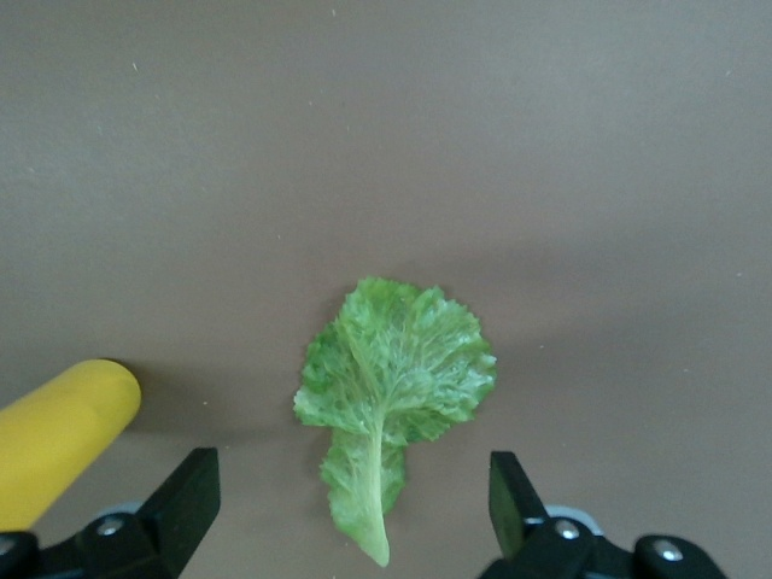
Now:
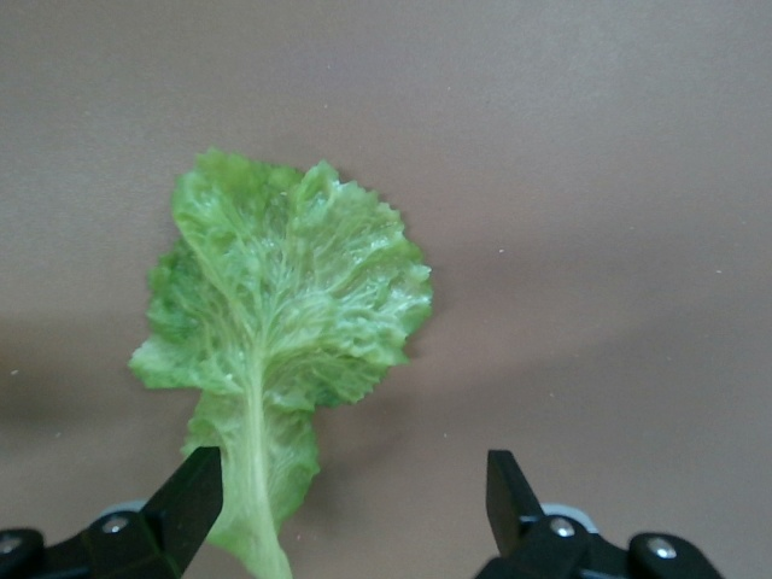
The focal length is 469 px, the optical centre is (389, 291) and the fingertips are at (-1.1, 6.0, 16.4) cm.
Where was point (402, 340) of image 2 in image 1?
[474, 406]
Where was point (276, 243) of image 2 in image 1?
[395, 333]
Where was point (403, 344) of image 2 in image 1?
[474, 408]
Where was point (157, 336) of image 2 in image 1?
[306, 387]
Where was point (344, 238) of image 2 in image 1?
[442, 335]
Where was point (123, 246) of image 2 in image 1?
[291, 326]
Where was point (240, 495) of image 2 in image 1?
[362, 500]
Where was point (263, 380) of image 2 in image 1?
[383, 426]
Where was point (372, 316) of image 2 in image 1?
[456, 388]
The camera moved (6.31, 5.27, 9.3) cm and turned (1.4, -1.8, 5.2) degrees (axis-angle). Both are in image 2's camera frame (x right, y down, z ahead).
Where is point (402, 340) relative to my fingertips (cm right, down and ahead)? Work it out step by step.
In image 1: (474, 406)
Lens distortion: small
Corrected for the turn = (474, 406) rotated by (-1.4, 1.8, -5.2) degrees = (501, 410)
Parallax in x = 501 − 402 = 99 px
Pixels from centre = 501 − 389 = 112 px
Depth = (focal length × move right − pixels from centre × move ahead) ÷ parallax = (469 × 6.31 − 112 × 9.3) ÷ 99 = (2959.39 − 1041.6) ÷ 99 = 1917.79 ÷ 99 = 19.4 cm
Right of the camera = (x − centre x) × depth ÷ focal length = (402 − 389) × 19.4 ÷ 469 = 0.5 cm
Down from the camera = (y − centre y) × depth ÷ focal length = (340 − 291) × 19.4 ÷ 469 = 2.0 cm
Offset = (right, down, depth) − fingertips = (0.5, 2.0, 19.4) − (-1.1, 6.0, 16.4) = (1.6, -4.0, 3.0) cm
Between the fingers? no
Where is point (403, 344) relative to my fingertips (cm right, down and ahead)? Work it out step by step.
In image 1: (474, 408)
Lens distortion: small
Corrected for the turn = (474, 408) rotated by (-1.4, 1.8, -5.2) degrees = (501, 412)
Parallax in x = 501 − 403 = 98 px
Pixels from centre = 501 − 389 = 112 px
Depth = (focal length × move right − pixels from centre × move ahead) ÷ parallax = (469 × 6.31 − 112 × 9.3) ÷ 98 = (2959.39 − 1041.6) ÷ 98 = 1917.79 ÷ 98 = 19.6 cm
Right of the camera = (x − centre x) × depth ÷ focal length = (403 − 389) × 19.6 ÷ 469 = 0.6 cm
Down from the camera = (y − centre y) × depth ÷ focal length = (344 − 291) × 19.6 ÷ 469 = 2.2 cm
Offset = (right, down, depth) − fingertips = (0.6, 2.2, 19.6) − (-1.1, 6.0, 16.4) = (1.7, -3.8, 3.2) cm
Between the fingers? no
